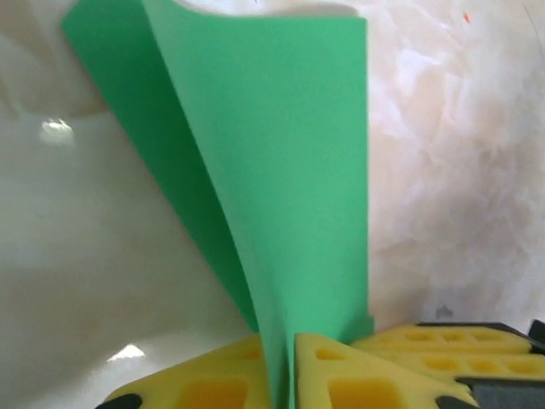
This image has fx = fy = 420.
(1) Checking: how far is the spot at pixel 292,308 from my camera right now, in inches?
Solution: 4.8 in
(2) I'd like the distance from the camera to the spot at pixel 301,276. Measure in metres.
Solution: 0.122 m
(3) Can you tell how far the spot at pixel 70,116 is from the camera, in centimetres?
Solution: 8.2 cm
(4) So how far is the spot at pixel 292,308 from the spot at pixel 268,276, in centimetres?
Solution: 1.5 cm
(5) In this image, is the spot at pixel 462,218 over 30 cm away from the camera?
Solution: No
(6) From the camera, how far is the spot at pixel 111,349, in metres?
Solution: 0.097 m
